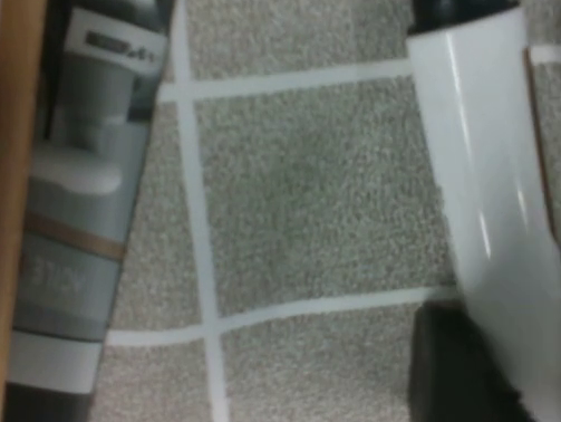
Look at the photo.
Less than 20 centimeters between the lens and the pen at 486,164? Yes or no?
Yes

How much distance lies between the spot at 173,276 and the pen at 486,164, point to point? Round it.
They're about 5 centimeters apart.

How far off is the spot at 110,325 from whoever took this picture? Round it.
Depth: 11 centimeters.

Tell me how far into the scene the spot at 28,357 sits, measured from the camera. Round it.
Its depth is about 11 centimeters.

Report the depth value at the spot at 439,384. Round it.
Maybe 8 centimeters.

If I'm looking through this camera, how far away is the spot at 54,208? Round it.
The spot at 54,208 sits about 11 centimeters away.

